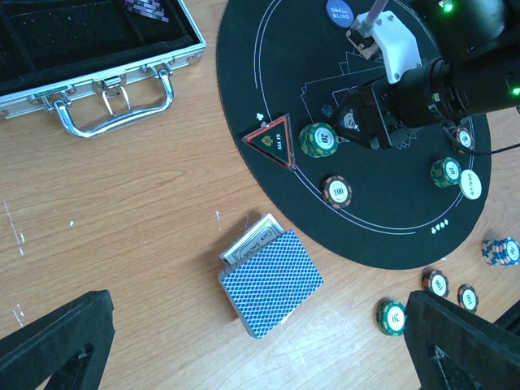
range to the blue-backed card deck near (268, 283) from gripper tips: 20 cm
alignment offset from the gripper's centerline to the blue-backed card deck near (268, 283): 1 cm right; 12 cm down
